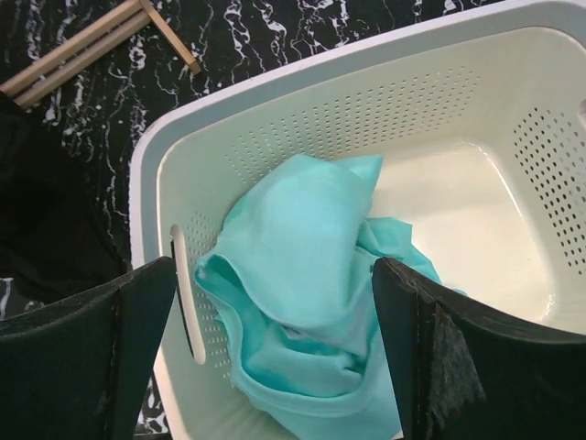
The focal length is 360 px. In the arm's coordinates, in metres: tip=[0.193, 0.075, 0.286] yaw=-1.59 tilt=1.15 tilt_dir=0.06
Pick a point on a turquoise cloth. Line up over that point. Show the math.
Turquoise cloth: pixel (286, 274)
Going straight down, the gripper lands at: (320, 298)
Gap right in the picture ~ -0.015 m
Gap up in the picture ~ 0.010 m
Picture right, in the arm's axes = (cos(yaw), sin(yaw)) = (cos(-1.59), sin(-1.59)) = (-0.019, -1.000)
Picture up, in the arm's axes = (-sin(yaw), cos(yaw)) = (1.000, -0.019)
Move = gap right * picture right + gap up * picture up = -0.015 * (-0.019, -1.000) + 0.010 * (1.000, -0.019) = (0.010, 0.015) m
New position = tip + move = (0.193, 0.075) + (0.010, 0.015) = (0.203, 0.090) m
Length of the move = sqrt(0.010**2 + 0.015**2) = 0.018 m
Lined up before the move (within 0.02 m)? 0.018 < 0.02, so yes
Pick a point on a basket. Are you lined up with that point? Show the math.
Basket: pixel (469, 100)
Going straight down, the gripper lands at: (320, 298)
Gap right in the picture ~ 0.156 m
Gap up in the picture ~ 0.184 m
Picture right, in the arm's axes = (cos(yaw), sin(yaw)) = (cos(-1.59), sin(-1.59)) = (-0.019, -1.000)
Picture up, in the arm's axes = (-sin(yaw), cos(yaw)) = (1.000, -0.019)
Move = gap right * picture right + gap up * picture up = 0.156 * (-0.019, -1.000) + 0.184 * (1.000, -0.019) = (0.181, -0.159) m
New position = tip + move = (0.193, 0.075) + (0.181, -0.159) = (0.374, -0.084) m
Length of the move = sqrt(0.181**2 + (-0.159)**2) = 0.241 m
Lined up (within 0.02 m)? 0.241 >= 0.02, so no
